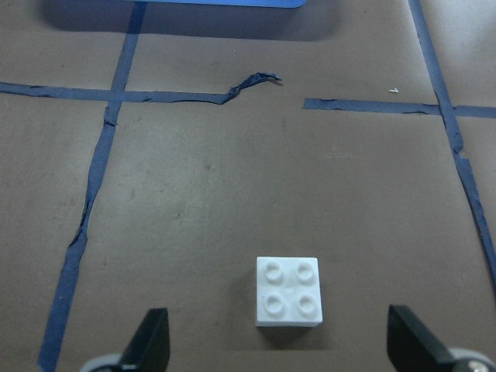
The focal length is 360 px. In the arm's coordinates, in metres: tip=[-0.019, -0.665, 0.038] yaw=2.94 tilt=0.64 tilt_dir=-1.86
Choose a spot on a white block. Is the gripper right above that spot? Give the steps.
White block: at (288, 284)
Going straight down, the gripper lands at: (272, 321)
Error right in the picture ~ 0.010 m
Error up in the picture ~ 0.017 m
Picture right, in the arm's axes = (cos(yaw), sin(yaw)) = (cos(2.94), sin(2.94)) = (-0.980, 0.200)
Picture up, in the arm's axes = (-sin(yaw), cos(yaw)) = (-0.200, -0.980)
Move = error right * picture right + error up * picture up = 0.010 * (-0.980, 0.200) + 0.017 * (-0.200, -0.980) = (-0.013, -0.015) m
Target = tip + move = (-0.019, -0.665) + (-0.013, -0.015) = (-0.032, -0.680) m
Length of the move = sqrt((-0.013)**2 + (-0.015)**2) = 0.01985 m
Lined up (within 0.02 m)? 0.01985 < 0.02, so yes
